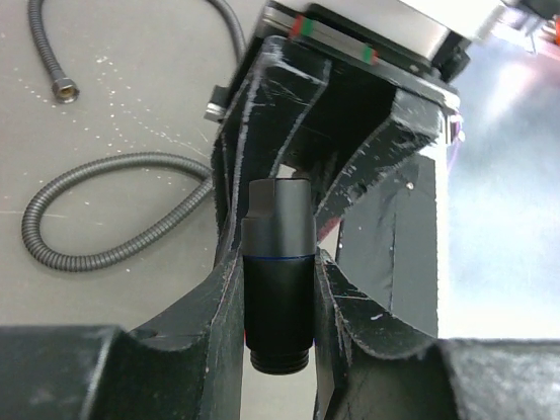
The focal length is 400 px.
closer to camera: the black cylindrical fitting at (276,315) or the spot at pixel (30,85)? black cylindrical fitting at (276,315)
depth from camera for the spot at pixel (471,175)
Report lengths in inches. Digits only. 20.4
Depth to the spot at pixel (154,32), please. Report lengths in inches. Digits only. 19.5
Looking from the camera, how much further away is the spot at pixel (363,217) than the spot at pixel (365,119)? Report lengths in inches. Digits only. 11.5
